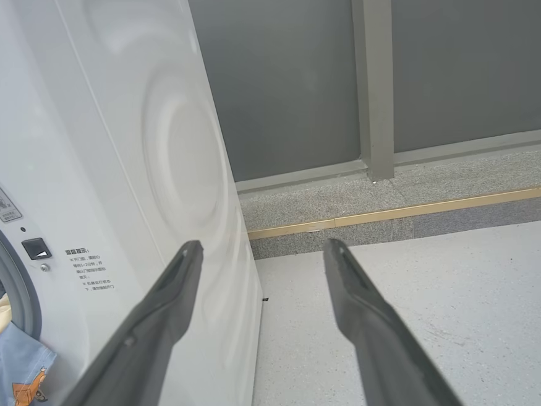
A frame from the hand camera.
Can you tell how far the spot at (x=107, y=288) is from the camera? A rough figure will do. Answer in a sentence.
The depth of the spot at (x=107, y=288) is 0.28 meters.
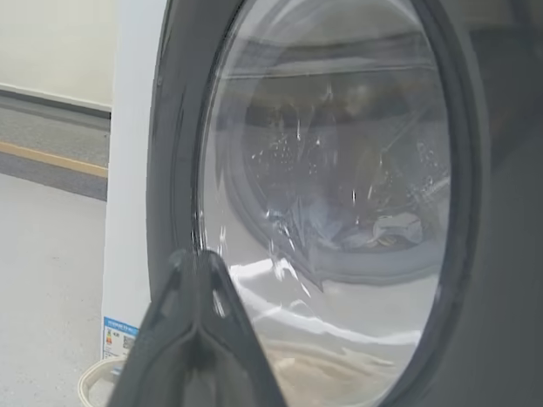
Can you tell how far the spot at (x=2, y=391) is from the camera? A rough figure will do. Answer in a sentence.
The depth of the spot at (x=2, y=391) is 0.62 meters.
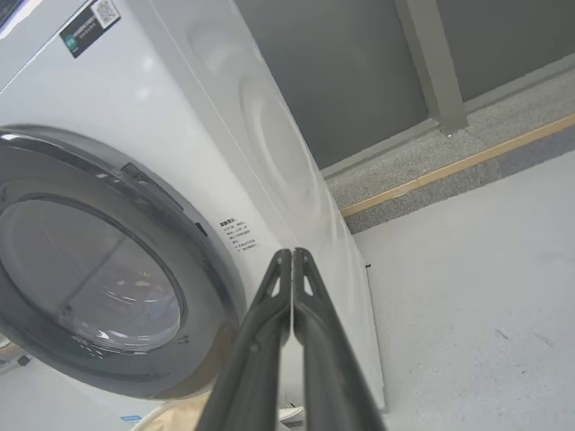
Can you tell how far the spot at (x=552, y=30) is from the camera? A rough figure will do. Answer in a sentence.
The depth of the spot at (x=552, y=30) is 1.08 meters.
